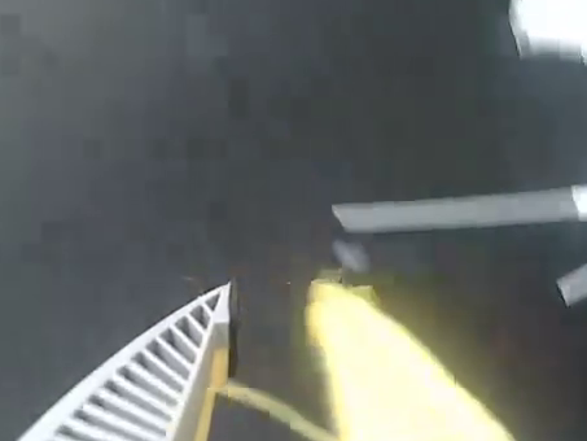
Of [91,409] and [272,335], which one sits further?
[272,335]

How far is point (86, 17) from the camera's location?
16.17 inches

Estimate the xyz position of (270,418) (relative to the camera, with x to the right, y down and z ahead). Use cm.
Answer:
(-0.9, 8.0, 24.0)

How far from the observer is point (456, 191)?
241 mm

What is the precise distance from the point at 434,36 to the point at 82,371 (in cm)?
23.5

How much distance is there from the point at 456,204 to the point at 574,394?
0.269 ft

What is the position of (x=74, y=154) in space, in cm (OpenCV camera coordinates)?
(-13.6, -4.1, 36.8)

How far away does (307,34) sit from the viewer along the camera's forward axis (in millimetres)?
314

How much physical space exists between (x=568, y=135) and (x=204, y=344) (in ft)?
0.588

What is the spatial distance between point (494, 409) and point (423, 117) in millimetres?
126

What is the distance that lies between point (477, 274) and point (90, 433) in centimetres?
17.0

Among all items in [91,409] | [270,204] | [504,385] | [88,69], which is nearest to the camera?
[91,409]

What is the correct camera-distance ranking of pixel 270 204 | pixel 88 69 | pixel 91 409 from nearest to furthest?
pixel 91 409
pixel 270 204
pixel 88 69

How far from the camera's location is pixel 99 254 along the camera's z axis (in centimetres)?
32.6

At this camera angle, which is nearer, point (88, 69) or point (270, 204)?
point (270, 204)

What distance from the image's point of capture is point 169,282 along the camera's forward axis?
0.296 metres

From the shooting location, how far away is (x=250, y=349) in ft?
0.843

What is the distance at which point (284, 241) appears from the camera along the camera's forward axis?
0.271m

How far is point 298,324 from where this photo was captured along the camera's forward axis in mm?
250

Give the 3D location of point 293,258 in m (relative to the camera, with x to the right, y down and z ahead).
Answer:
(0.000, 0.017, 0.265)

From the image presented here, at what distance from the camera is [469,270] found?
0.226 meters

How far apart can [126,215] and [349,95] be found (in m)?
0.140
